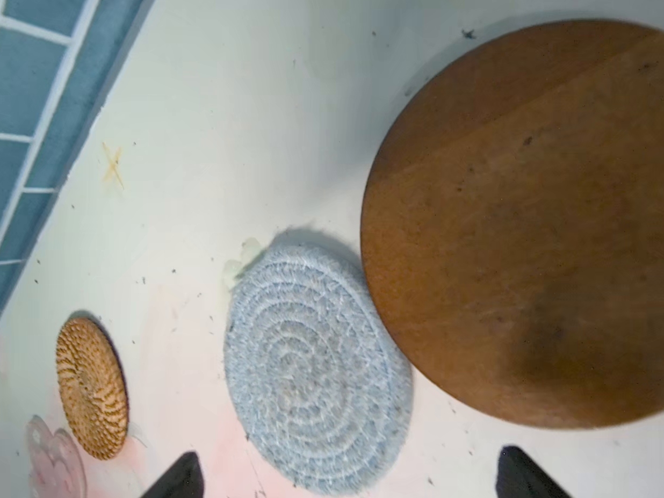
- end-effector offset to the brown disc at column 586, row 224: right 6.9 cm, up 5.0 cm, forward 3.3 cm
- the pale blue knit coaster at column 317, row 367 left or right of hand: left
- end effector to the pale blue knit coaster at column 317, row 367 axial: 6.5 cm
